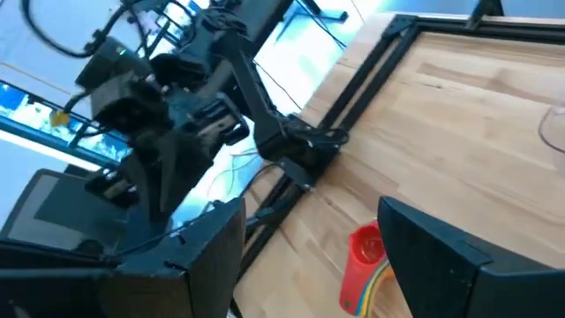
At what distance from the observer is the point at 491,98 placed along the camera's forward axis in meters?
0.462

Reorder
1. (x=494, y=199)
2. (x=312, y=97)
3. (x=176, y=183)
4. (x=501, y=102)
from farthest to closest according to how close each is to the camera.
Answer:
(x=312, y=97), (x=501, y=102), (x=494, y=199), (x=176, y=183)

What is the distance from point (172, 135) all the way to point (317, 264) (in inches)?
15.24

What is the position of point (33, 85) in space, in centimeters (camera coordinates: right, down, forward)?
(-224.5, -65.5, 249.4)

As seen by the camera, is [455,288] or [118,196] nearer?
[455,288]

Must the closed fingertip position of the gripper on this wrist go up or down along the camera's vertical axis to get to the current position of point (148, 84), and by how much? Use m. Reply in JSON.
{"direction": "up", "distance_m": 0.095}

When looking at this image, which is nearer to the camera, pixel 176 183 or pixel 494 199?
pixel 176 183

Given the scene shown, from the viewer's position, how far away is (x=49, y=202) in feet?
5.744

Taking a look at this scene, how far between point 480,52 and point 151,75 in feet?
1.783

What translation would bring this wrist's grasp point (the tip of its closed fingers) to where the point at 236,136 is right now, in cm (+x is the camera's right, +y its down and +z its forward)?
(-6.7, -4.4, 20.5)

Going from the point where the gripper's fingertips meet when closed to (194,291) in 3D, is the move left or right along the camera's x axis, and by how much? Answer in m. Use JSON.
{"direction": "left", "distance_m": 0.031}

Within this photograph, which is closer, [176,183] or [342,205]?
[176,183]

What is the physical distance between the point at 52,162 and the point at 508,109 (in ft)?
12.015

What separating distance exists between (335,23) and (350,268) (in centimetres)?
233.7

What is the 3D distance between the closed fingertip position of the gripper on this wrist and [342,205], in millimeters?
471

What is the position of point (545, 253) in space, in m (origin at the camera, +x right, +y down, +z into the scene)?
(0.314, 0.115, 0.346)

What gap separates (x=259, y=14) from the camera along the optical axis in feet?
2.836

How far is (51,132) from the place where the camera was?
290.3cm

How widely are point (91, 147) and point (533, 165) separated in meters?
3.703

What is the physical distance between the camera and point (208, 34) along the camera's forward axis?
0.539m

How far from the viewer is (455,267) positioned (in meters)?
0.064

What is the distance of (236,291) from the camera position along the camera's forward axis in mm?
650

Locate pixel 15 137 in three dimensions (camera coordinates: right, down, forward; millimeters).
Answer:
(-2614, -213, 2717)

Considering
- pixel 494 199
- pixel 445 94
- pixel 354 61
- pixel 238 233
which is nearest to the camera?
pixel 238 233

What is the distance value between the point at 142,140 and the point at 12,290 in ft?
0.935

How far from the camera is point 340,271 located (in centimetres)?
50.9

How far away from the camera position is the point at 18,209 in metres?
1.660
